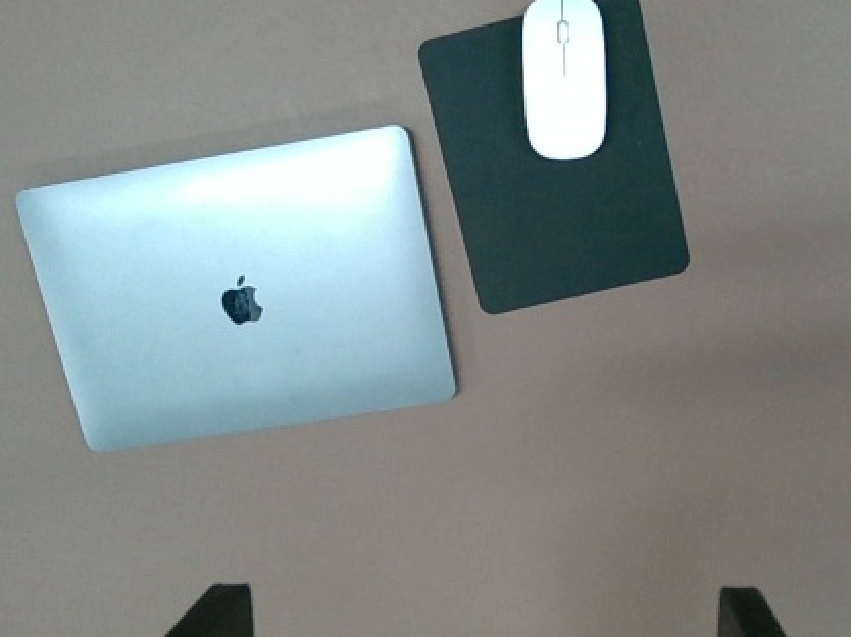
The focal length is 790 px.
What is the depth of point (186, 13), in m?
0.575
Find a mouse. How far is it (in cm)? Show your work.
Position in the image: (562, 23)
Endpoints: (523, 77), (604, 75)
Apparent size = √((604 − 523)² + (77 − 75)²) = 81 px
True size ≈ 5.8 cm
Distance from the camera = focal length × true size / apparent size = 790 × 5.8 / 81 = 56.6 cm
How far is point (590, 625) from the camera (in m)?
0.673
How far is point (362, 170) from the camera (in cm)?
58.6
